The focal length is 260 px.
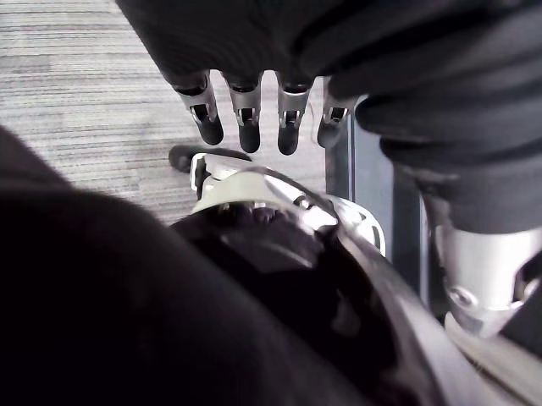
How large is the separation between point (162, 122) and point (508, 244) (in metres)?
0.61

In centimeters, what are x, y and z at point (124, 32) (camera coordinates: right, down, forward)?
(-30.5, -35.6, 50.7)

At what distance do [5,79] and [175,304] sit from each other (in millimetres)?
688

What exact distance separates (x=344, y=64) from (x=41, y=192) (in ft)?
0.27

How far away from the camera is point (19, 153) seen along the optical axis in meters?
0.08

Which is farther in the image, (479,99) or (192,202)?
(192,202)

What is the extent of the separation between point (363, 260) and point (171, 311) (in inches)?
3.43

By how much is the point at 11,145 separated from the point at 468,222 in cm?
14.4

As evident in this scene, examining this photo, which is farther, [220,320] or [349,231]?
[349,231]

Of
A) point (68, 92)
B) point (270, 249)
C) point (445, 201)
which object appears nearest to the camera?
point (445, 201)

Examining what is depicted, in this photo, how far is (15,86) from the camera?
47.5cm

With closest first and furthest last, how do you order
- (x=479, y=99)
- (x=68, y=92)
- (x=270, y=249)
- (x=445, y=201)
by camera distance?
(x=479, y=99) < (x=445, y=201) < (x=270, y=249) < (x=68, y=92)

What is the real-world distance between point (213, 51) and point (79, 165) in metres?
0.59

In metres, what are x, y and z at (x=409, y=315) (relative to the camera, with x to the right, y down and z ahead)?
(0.048, 0.038, 0.094)

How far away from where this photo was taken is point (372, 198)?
57.8 cm

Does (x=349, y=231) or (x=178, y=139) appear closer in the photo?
(x=349, y=231)

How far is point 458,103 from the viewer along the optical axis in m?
0.05

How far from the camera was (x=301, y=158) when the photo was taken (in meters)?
0.65

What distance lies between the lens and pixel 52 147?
0.50 metres

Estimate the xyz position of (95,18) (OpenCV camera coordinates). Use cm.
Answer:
(-35.3, -37.3, 48.9)

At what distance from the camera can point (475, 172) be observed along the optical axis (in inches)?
2.46

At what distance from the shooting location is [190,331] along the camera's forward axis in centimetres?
6.2

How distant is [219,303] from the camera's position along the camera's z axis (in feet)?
0.23
